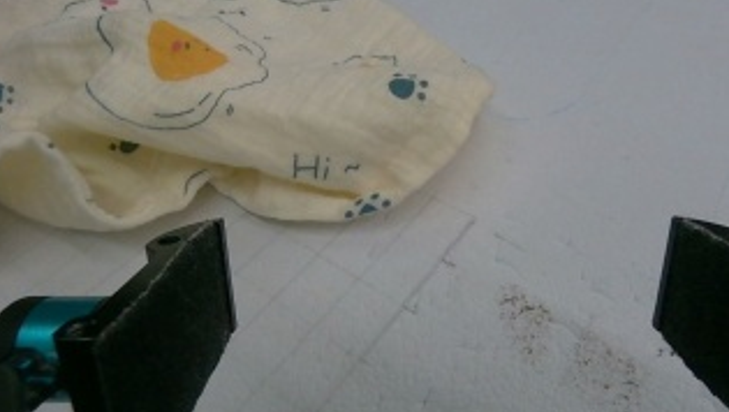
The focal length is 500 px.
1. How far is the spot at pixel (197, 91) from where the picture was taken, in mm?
196
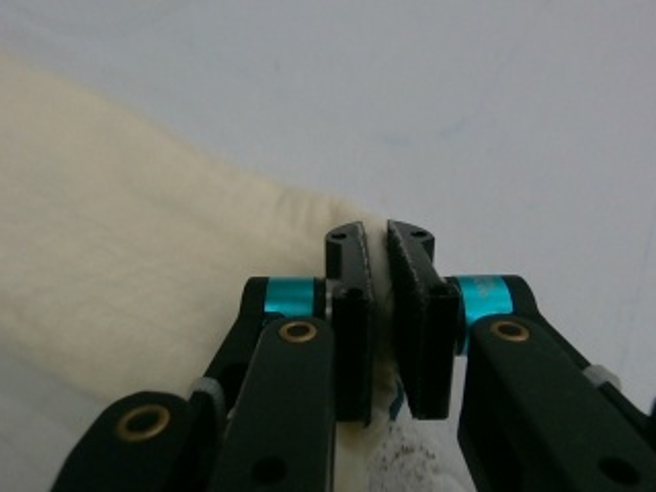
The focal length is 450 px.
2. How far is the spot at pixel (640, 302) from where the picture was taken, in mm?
131
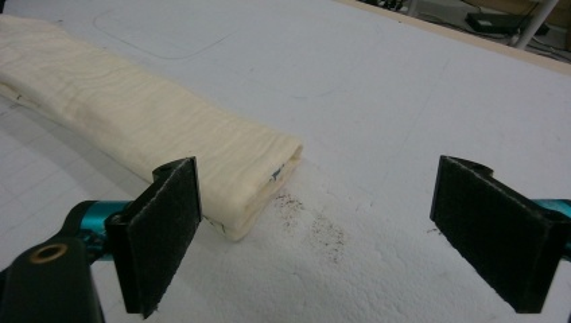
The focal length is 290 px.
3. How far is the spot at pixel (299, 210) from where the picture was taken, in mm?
174
